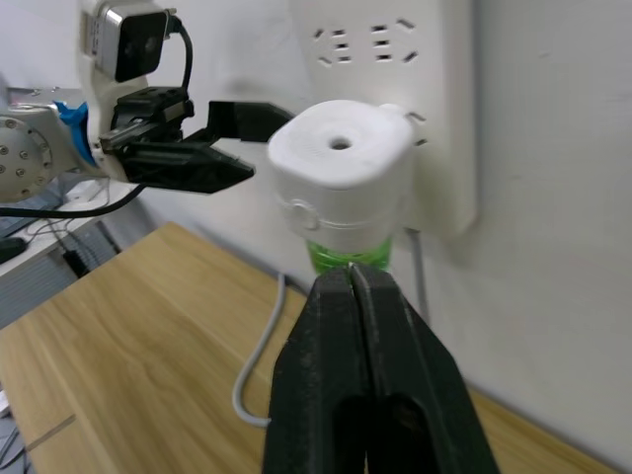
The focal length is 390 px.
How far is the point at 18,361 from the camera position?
542mm

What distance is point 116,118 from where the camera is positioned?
25.2cm

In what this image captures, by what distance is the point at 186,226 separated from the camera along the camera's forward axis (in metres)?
0.77

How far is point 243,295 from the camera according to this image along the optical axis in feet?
1.82

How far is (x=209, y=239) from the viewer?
2.389ft

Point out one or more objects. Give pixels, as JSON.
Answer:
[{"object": "heater", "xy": [341, 168]}]

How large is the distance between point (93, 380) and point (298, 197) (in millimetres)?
485

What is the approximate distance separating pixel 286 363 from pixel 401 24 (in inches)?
5.93

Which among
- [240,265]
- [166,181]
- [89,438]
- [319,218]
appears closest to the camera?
[319,218]

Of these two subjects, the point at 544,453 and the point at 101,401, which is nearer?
the point at 544,453

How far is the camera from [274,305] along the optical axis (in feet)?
1.74

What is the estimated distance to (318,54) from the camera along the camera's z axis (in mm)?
195

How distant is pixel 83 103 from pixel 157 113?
60 millimetres

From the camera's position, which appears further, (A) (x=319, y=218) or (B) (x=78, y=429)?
(B) (x=78, y=429)

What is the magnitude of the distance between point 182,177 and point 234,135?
7.3 cm

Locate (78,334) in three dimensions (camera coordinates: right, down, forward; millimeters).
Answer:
(-353, 148, 560)

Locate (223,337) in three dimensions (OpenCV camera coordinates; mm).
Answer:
(-123, 136, 505)

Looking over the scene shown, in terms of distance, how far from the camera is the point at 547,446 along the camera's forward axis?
12.72 inches
